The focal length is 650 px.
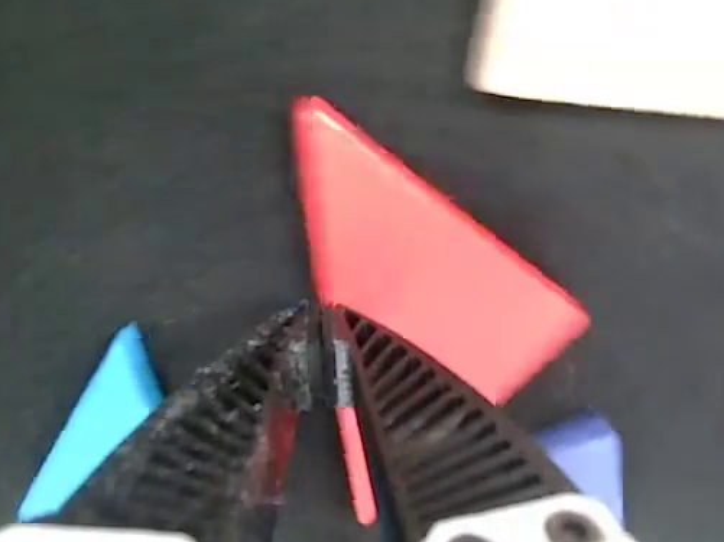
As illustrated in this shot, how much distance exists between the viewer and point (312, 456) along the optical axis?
15.2cm

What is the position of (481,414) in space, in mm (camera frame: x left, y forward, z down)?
(-18, 96, 21)

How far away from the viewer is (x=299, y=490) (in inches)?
6.17

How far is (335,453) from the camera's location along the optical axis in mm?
153

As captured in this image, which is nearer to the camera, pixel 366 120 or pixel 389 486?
pixel 389 486

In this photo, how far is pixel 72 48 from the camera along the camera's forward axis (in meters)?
0.106

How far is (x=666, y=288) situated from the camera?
5.20 inches

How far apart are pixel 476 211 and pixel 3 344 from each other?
0.096 meters

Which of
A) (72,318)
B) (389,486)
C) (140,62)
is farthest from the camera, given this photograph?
(72,318)

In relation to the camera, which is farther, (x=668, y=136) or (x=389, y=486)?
(x=668, y=136)

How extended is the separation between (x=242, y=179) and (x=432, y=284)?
41mm

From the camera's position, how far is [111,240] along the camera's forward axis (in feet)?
0.400

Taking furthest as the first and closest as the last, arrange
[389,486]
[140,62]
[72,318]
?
[72,318], [140,62], [389,486]

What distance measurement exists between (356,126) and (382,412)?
49mm

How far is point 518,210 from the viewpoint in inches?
4.83

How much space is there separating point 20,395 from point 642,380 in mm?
133

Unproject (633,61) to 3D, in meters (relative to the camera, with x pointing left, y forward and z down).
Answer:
(-0.046, 0.107, -0.035)

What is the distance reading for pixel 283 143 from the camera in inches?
4.54

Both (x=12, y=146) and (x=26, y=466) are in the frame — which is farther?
(x=26, y=466)

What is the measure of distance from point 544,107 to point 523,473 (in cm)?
6.3

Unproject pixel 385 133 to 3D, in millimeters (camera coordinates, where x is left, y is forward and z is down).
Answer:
(-4, 115, -25)

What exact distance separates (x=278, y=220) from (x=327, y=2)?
0.040m

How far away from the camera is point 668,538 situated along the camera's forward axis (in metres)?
0.173
